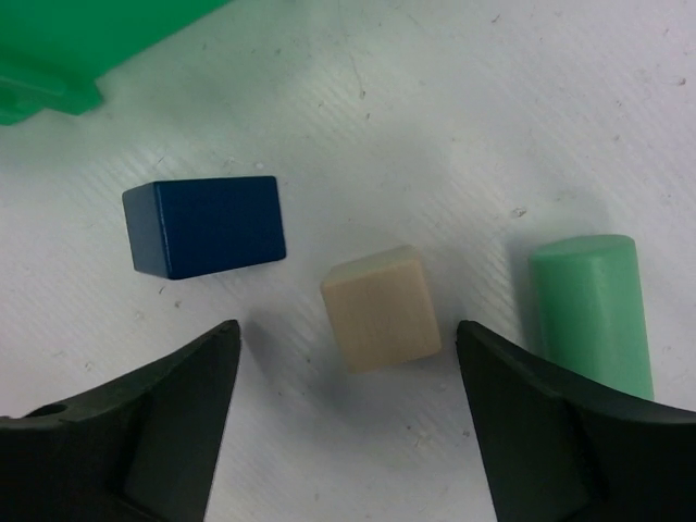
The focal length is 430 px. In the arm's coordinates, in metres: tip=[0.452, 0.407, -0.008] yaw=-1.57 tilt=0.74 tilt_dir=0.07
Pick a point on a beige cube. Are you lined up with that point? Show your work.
Beige cube: at (383, 309)
Going straight down, the gripper lands at: (352, 319)
Offset right in the picture ≈ 0.010 m
Offset up in the picture ≈ 0.010 m
Picture right, in the arm's axes = (cos(yaw), sin(yaw)) = (cos(-1.57), sin(-1.57)) = (0.001, -1.000)
Picture up, in the arm's axes = (-sin(yaw), cos(yaw)) = (1.000, 0.001)
Move = offset right · picture right + offset up · picture up = 0.010 · (0.001, -1.000) + 0.010 · (1.000, 0.001) = (0.010, -0.010) m
Target = tip + move = (0.452, 0.407) + (0.010, -0.010) = (0.462, 0.397) m
Length of the move = √(0.010² + (-0.010)²) = 0.014 m
Lined up (within 0.02 m)? 0.014 < 0.02, so yes
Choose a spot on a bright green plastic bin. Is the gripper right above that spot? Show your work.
Bright green plastic bin: at (66, 44)
Going straight down, the gripper lands at: (352, 319)
Offset right in the picture ≈ -0.083 m
Offset up in the picture ≈ 0.087 m
Picture right, in the arm's axes = (cos(yaw), sin(yaw)) = (cos(-1.57), sin(-1.57)) = (0.001, -1.000)
Picture up, in the arm's axes = (-sin(yaw), cos(yaw)) = (1.000, 0.001)
Move = offset right · picture right + offset up · picture up = -0.083 · (0.001, -1.000) + 0.087 · (1.000, 0.001) = (0.087, 0.083) m
Target = tip + move = (0.452, 0.407) + (0.087, 0.083) = (0.539, 0.490) m
Length of the move = √(0.087² + 0.083²) = 0.120 m
Lined up (within 0.02 m)? 0.120 ≥ 0.02, so no
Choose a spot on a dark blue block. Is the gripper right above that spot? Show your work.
Dark blue block: at (206, 226)
Going straight down, the gripper lands at: (352, 319)
Offset right in the picture ≈ -0.046 m
Offset up in the picture ≈ 0.033 m
Picture right, in the arm's axes = (cos(yaw), sin(yaw)) = (cos(-1.57), sin(-1.57)) = (0.001, -1.000)
Picture up, in the arm's axes = (-sin(yaw), cos(yaw)) = (1.000, 0.001)
Move = offset right · picture right + offset up · picture up = -0.046 · (0.001, -1.000) + 0.033 · (1.000, 0.001) = (0.033, 0.046) m
Target = tip + move = (0.452, 0.407) + (0.033, 0.046) = (0.485, 0.453) m
Length of the move = √(0.033² + 0.046²) = 0.057 m
Lined up (within 0.02 m)? 0.057 ≥ 0.02, so no
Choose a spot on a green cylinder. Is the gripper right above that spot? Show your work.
Green cylinder: at (592, 311)
Going straight down, the gripper lands at: (352, 319)
Offset right in the picture ≈ 0.069 m
Offset up in the picture ≈ 0.010 m
Picture right, in the arm's axes = (cos(yaw), sin(yaw)) = (cos(-1.57), sin(-1.57)) = (0.001, -1.000)
Picture up, in the arm's axes = (-sin(yaw), cos(yaw)) = (1.000, 0.001)
Move = offset right · picture right + offset up · picture up = 0.069 · (0.001, -1.000) + 0.010 · (1.000, 0.001) = (0.010, -0.069) m
Target = tip + move = (0.452, 0.407) + (0.010, -0.069) = (0.462, 0.338) m
Length of the move = √(0.010² + (-0.069)²) = 0.070 m
Lined up (within 0.02 m)? 0.070 ≥ 0.02, so no
